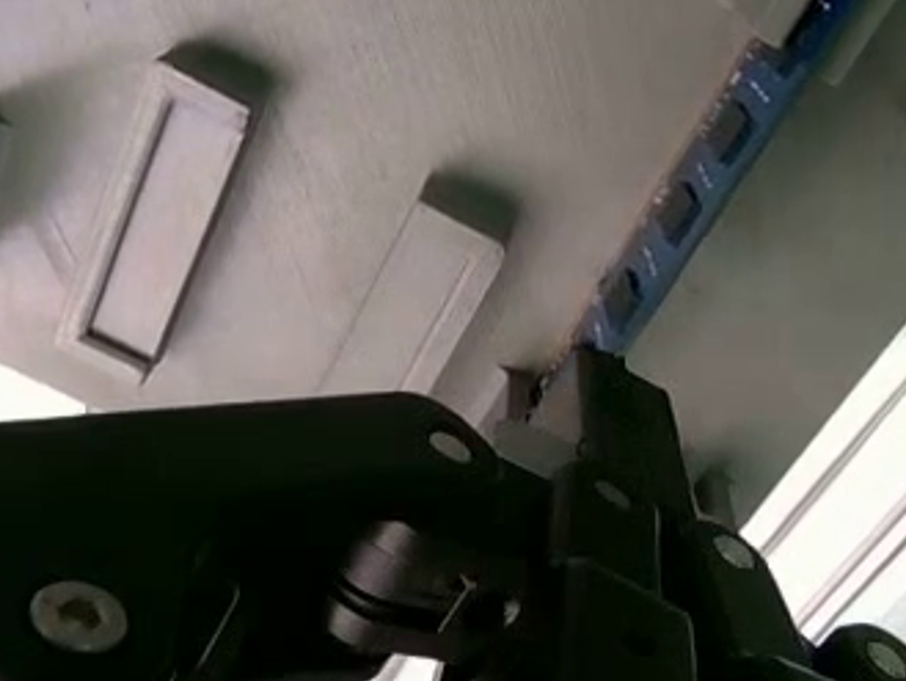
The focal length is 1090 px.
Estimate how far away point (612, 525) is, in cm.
11.6
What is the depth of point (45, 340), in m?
0.21
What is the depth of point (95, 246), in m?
0.19
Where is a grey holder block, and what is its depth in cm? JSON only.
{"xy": [191, 128], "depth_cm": 17.9}
